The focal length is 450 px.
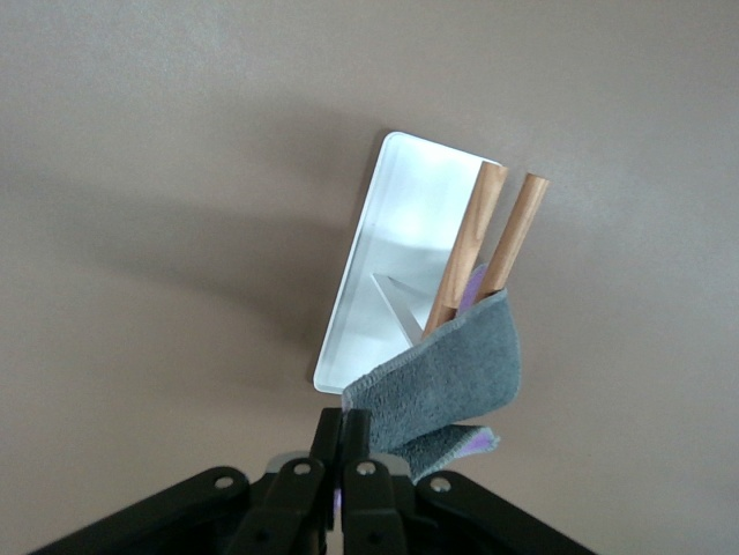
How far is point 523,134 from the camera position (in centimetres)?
37.0

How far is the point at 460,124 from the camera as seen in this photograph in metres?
0.356

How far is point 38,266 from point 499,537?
375 millimetres

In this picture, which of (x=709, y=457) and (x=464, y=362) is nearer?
(x=464, y=362)

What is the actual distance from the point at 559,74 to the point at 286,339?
31.7 centimetres

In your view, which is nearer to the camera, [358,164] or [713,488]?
[358,164]

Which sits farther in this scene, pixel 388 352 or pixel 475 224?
pixel 388 352

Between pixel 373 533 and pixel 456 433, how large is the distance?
0.229 m

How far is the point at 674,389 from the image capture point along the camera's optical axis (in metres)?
0.524

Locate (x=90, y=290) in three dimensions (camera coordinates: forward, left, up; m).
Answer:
(0.349, 0.222, -0.007)

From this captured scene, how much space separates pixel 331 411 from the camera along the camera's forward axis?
6.21 inches

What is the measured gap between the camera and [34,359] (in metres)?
0.360

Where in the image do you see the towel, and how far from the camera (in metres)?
[445,377], 0.292 metres

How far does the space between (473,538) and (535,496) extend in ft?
1.741

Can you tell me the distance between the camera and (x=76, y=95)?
0.979ft

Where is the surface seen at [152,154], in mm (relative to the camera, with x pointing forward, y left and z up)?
(321, 159, 92)

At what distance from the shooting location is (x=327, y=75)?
32.4cm

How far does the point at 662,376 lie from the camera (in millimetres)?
512
